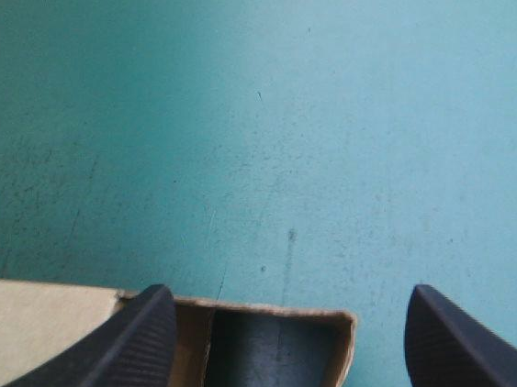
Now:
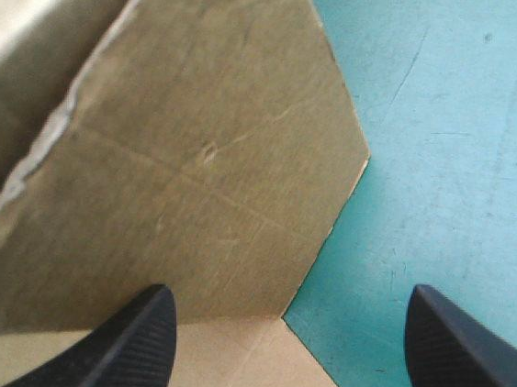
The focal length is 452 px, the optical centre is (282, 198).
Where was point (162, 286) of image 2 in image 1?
on the gripper
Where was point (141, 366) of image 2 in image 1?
on the gripper
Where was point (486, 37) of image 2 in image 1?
[261, 270]
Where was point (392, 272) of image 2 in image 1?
out of view
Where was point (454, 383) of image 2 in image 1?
on the gripper
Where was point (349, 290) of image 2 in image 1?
out of view
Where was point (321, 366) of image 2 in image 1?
out of view
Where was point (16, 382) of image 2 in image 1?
on the gripper
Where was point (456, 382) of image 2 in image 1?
on the gripper
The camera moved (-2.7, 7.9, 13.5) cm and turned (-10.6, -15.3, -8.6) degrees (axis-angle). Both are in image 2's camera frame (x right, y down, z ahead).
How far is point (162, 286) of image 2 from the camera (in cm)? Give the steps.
Same point in image 1: it moves with the camera, so can't triangulate
Depth by eye ≈ 11.6 cm
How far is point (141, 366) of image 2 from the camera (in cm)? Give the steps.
Same point in image 1: it moves with the camera, so can't triangulate
Depth by eye ≈ 9.8 cm
